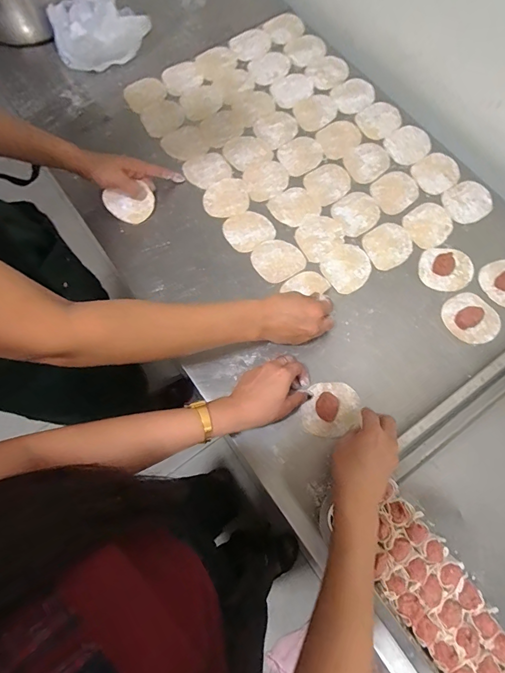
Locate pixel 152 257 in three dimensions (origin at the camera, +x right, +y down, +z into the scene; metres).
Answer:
(-0.157, -0.125, 0.642)

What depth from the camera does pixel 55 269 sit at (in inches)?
23.33

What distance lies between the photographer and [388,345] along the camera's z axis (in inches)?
21.95

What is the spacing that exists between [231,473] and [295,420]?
77.9cm

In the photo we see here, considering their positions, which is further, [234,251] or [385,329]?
[234,251]

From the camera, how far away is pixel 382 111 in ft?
2.313

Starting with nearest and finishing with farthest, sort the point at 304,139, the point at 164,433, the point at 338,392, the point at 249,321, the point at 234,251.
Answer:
the point at 164,433 → the point at 249,321 → the point at 338,392 → the point at 234,251 → the point at 304,139

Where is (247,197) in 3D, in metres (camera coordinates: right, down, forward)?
(-0.005, -0.236, 0.668)

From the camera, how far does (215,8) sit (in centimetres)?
82.7

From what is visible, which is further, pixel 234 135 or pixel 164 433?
pixel 234 135

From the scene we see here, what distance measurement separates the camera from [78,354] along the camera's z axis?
0.391 meters

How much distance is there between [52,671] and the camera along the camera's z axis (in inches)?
6.29

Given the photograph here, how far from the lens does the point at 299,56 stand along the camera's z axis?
0.772 m

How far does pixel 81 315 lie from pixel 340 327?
351 mm

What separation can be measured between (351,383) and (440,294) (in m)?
0.202

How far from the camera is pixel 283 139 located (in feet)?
2.308

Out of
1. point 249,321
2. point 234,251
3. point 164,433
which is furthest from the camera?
point 234,251

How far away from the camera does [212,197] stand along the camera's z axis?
2.199ft

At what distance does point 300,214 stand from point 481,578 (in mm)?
595

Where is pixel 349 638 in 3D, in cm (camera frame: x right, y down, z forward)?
(7.9, 24.4, 28.7)

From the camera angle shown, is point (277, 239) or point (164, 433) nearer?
point (164, 433)

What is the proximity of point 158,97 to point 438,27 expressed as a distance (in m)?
0.593

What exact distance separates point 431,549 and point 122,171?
692 millimetres
